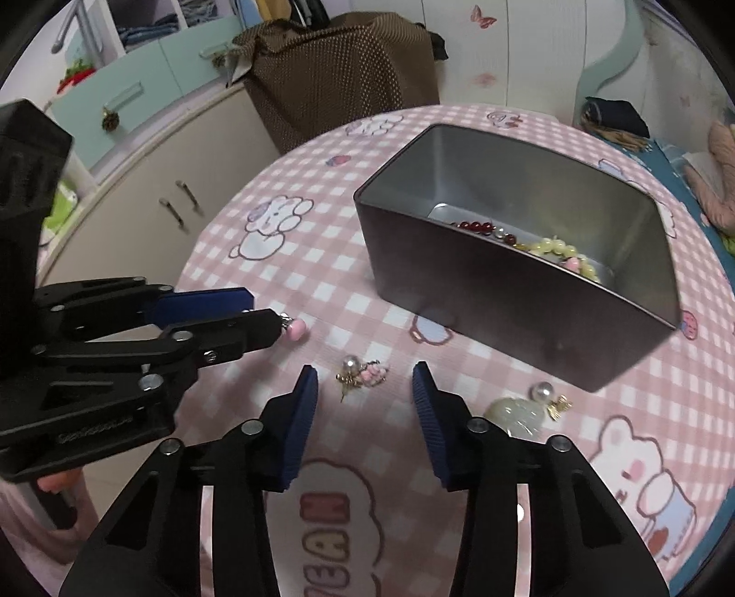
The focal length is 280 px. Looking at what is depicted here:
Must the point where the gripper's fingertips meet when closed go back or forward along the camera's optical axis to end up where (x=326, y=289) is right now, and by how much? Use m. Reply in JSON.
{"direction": "forward", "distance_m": 0.046}

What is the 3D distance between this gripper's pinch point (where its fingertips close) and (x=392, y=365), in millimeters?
19

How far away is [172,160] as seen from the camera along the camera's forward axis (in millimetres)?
533

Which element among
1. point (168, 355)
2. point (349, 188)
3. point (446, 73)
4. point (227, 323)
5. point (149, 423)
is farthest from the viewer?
point (446, 73)

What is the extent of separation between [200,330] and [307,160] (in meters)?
0.256

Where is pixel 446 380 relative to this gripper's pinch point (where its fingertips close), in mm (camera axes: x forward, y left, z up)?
(2, -40, 0)

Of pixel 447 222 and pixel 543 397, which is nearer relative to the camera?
pixel 543 397

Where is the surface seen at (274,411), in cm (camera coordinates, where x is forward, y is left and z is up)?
(8.6, 2.9, -3.5)

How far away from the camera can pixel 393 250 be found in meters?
0.121

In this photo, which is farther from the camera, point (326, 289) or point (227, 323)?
point (326, 289)

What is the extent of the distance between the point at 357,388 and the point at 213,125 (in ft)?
2.788

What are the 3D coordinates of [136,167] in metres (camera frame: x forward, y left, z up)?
(0.446, 0.529, 0.323)

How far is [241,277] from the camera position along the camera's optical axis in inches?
7.78

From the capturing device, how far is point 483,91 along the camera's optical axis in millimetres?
1042

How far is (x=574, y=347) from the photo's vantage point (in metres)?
0.094

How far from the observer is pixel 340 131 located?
32.0 cm

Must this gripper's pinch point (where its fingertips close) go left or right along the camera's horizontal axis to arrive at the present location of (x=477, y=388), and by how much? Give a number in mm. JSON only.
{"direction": "right", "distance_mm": 55}

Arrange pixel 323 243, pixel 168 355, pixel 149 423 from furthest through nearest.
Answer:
pixel 323 243 → pixel 168 355 → pixel 149 423

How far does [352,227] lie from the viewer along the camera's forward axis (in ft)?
0.666

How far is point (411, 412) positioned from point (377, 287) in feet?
0.227

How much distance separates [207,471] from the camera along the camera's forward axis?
0.200 feet

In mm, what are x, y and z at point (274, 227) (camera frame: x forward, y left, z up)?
(223, 73, 65)

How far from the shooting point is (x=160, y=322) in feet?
0.368

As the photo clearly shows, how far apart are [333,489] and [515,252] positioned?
123 millimetres

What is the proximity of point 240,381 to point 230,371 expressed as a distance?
1.1cm

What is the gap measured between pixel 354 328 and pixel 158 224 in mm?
673
